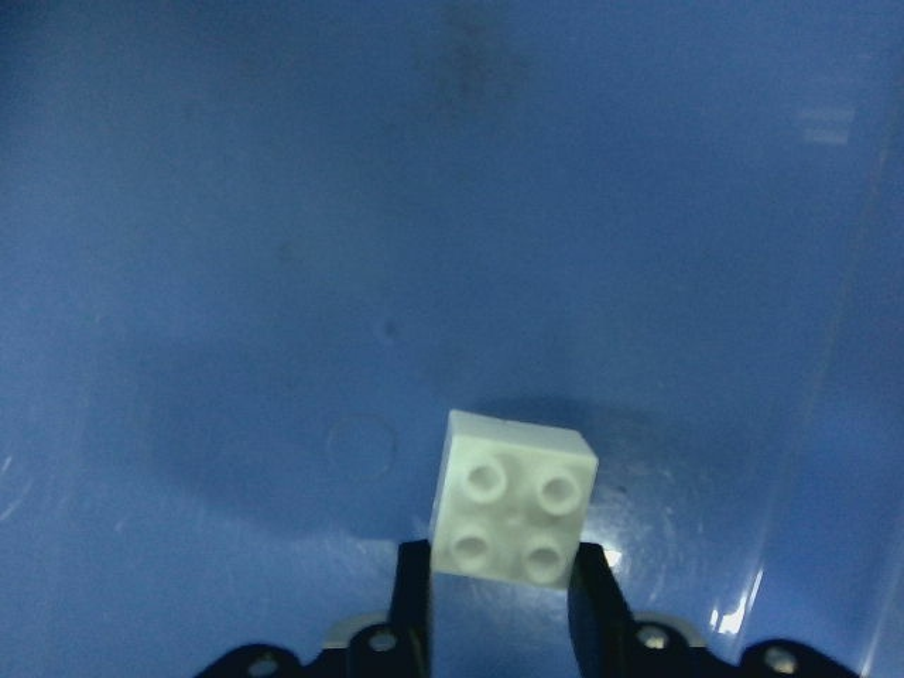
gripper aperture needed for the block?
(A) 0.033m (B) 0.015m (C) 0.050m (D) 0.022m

(A) 0.033m

